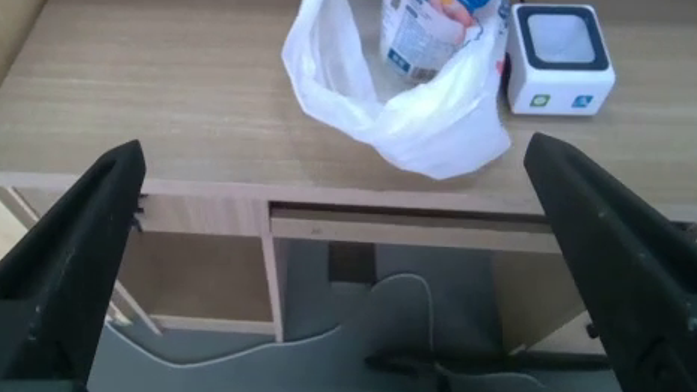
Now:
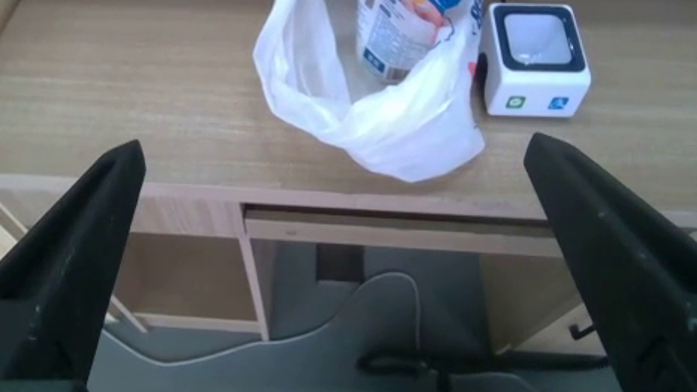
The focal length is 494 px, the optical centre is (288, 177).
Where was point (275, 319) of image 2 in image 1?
[289, 320]
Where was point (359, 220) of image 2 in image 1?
[384, 218]
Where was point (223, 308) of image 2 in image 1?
[238, 310]
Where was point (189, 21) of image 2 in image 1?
[213, 23]
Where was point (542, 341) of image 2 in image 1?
[557, 341]
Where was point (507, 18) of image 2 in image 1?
[531, 18]
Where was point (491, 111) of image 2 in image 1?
[515, 109]
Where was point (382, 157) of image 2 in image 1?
[412, 155]
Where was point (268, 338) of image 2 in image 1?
[282, 340]
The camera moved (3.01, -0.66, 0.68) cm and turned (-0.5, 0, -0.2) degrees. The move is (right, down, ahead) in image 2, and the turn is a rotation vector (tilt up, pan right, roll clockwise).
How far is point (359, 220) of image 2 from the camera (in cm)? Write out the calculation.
In image 1: (384, 218)
Lens distortion: small
With the camera's turn undone = (384, 218) rotated by (0.5, 0, 0.2) degrees = (384, 214)
Shift in x = 384 − 359 = 25 px
Pixels from centre = 384 − 288 = 96 px
Depth = (focal length × move right − pixels from centre × move ahead) ÷ shift = (494 × 3.01 − 96 × 0.68) ÷ 25 = (1486.94 − 65.28) ÷ 25 = 1421.66 ÷ 25 = 56.9 cm
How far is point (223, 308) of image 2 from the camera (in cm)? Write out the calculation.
In image 1: (238, 310)
Lens distortion: small
With the camera's turn undone = (238, 310) rotated by (0.5, 0, 0.2) degrees = (238, 305)
Shift in x = 238 − 223 = 15 px
Pixels from centre = 238 − 288 = -50 px
Depth = (focal length × move right − pixels from centre × move ahead) ÷ shift = (494 × 3.01 − (-50) × 0.68) ÷ 15 = (1486.94 − (-34)) ÷ 15 = 1520.94 ÷ 15 = 101.4 cm
